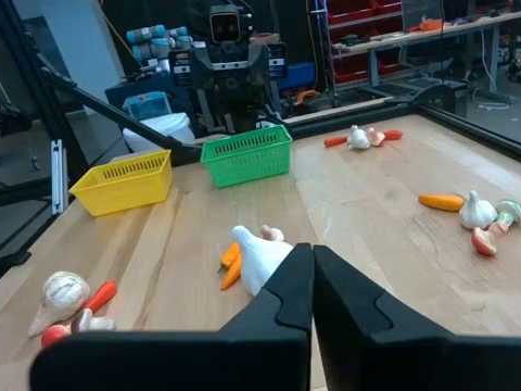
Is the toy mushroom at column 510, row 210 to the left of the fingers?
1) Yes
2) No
2) No
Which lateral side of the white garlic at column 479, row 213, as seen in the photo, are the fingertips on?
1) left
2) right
1) left
